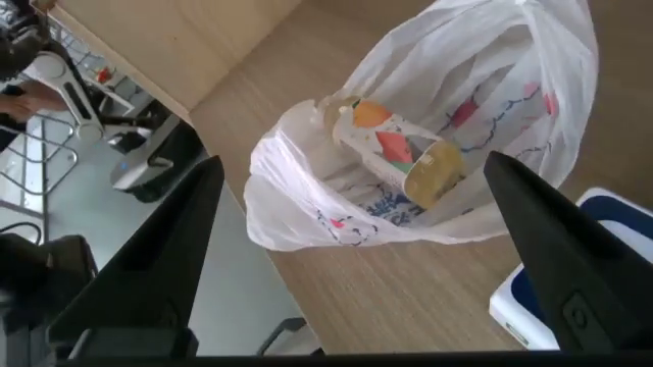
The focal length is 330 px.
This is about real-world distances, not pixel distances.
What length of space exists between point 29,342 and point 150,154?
1376mm

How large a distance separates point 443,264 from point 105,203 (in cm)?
231.4

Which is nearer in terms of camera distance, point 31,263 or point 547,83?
point 547,83

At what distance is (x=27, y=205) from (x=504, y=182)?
3260mm

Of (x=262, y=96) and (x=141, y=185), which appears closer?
(x=262, y=96)

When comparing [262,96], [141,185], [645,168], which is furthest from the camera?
[141,185]

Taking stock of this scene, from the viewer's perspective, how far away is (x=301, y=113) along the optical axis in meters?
0.358

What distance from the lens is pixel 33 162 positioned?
2.755 meters

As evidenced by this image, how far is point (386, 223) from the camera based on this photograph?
0.265 m

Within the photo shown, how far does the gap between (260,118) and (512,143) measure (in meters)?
0.365

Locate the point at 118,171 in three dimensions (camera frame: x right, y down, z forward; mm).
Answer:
(-1064, -53, 1701)

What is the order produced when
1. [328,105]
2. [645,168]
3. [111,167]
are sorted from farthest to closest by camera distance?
[111,167] → [328,105] → [645,168]

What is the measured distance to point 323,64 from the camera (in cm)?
53.0

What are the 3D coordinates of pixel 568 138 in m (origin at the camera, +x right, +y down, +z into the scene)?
(0.194, -0.035, 0.264)

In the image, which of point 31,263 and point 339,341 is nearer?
point 339,341

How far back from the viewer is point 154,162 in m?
1.676

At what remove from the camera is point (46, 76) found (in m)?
1.369

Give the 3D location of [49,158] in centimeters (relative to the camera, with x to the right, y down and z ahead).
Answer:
(-236.4, -20.1, 282.1)

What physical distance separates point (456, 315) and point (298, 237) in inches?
6.08

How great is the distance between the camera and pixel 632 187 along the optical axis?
26.7cm

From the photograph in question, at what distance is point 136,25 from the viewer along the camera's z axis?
533 millimetres

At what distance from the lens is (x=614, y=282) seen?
0.067 meters

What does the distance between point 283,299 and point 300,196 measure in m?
1.012
